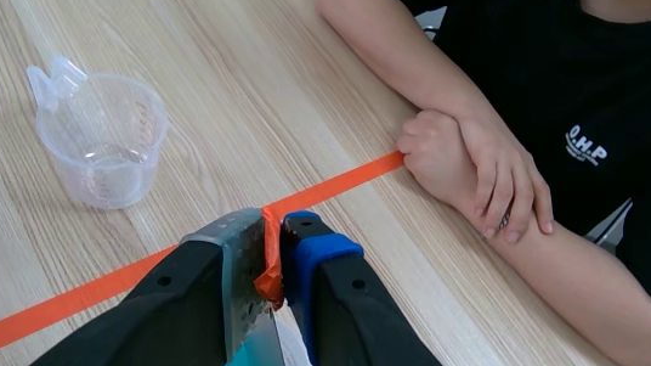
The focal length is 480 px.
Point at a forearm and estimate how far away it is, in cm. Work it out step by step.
Location: (590, 290)
Edge pixels: (569, 323), (619, 263)
Apparent size = √((619 − 569)² + (323 − 263)²) = 78 px
True size ≈ 8.0 cm
Depth = focal length × true size ÷ apparent size = 480 × 8.0 ÷ 78 = 49.2 cm
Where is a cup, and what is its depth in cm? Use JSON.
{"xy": [102, 123], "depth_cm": 41.9}
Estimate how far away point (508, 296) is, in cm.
51.6
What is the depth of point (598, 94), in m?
0.504
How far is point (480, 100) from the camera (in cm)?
53.9
